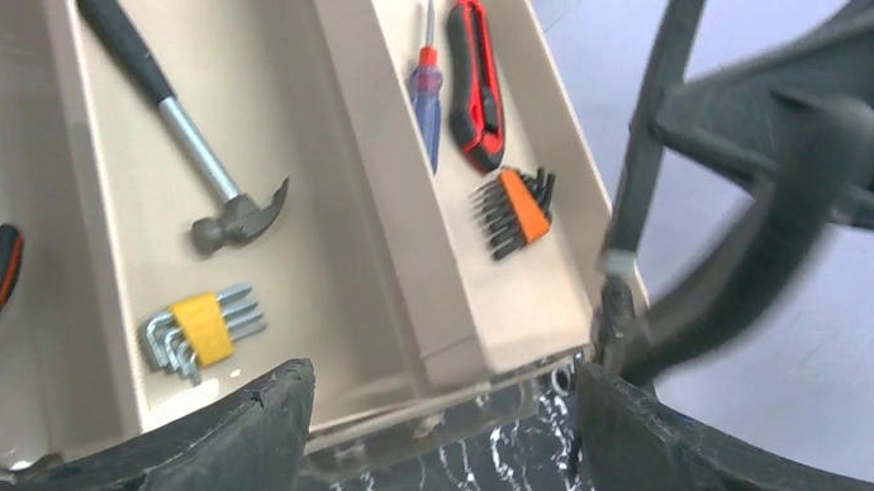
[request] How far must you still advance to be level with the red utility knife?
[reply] 0.232m.
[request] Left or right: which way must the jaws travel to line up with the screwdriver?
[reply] Left.
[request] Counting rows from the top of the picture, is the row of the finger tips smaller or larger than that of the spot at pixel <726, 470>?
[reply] Smaller.
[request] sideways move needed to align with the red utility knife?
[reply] Right by 0.019m.
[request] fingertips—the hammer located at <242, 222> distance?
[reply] 0.188m.
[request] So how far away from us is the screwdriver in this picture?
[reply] 0.329m.
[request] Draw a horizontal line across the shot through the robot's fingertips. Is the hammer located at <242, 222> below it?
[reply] No.
